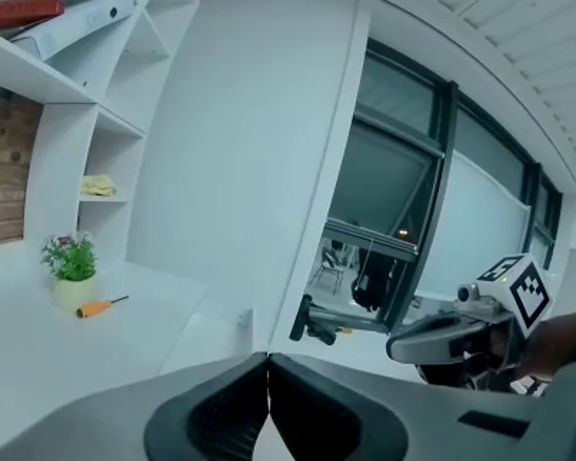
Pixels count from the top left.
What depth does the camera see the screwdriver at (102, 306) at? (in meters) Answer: 0.388 meters
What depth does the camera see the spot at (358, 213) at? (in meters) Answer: 1.515 meters
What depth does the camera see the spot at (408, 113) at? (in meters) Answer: 1.546 meters
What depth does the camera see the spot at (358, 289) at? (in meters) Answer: 1.599 meters
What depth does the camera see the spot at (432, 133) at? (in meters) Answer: 1.605 meters
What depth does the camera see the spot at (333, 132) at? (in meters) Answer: 1.081 meters
